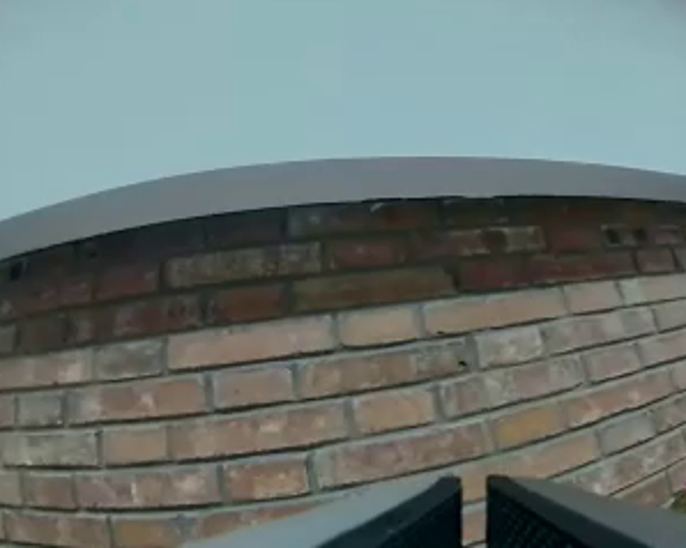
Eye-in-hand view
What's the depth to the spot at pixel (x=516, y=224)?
51.9 centimetres.
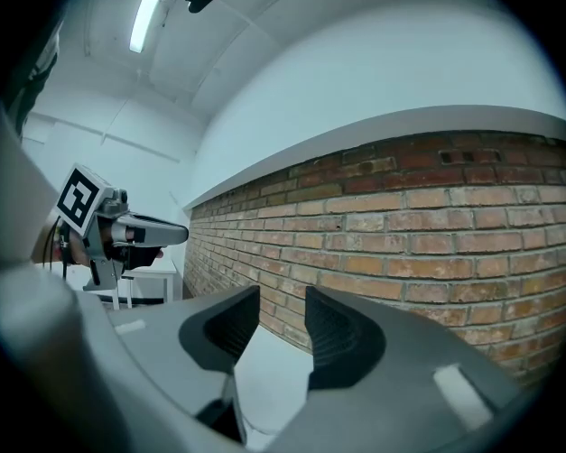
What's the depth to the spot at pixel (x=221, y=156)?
82.8 centimetres.
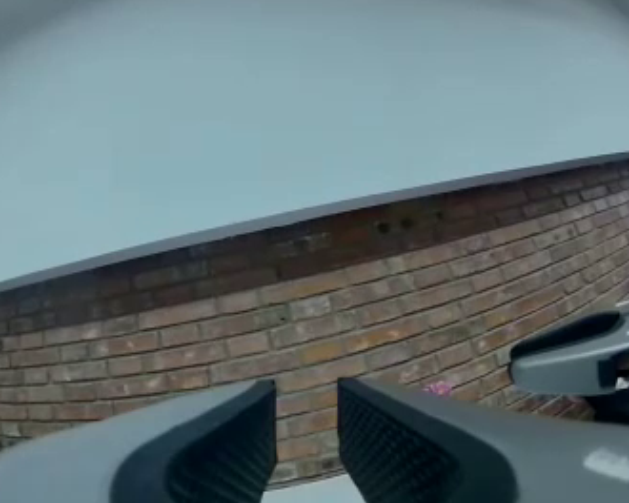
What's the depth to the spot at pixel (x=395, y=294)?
77.8 centimetres.
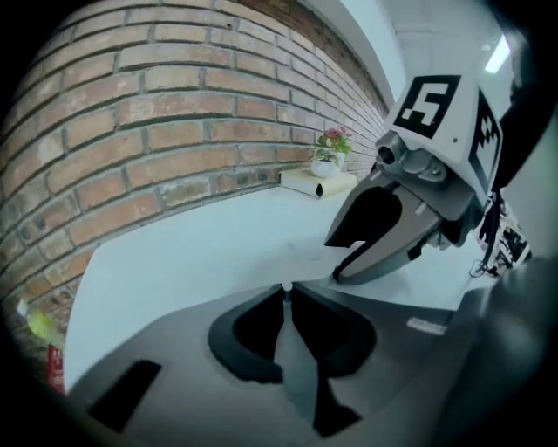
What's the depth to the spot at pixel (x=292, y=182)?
35.5 centimetres.
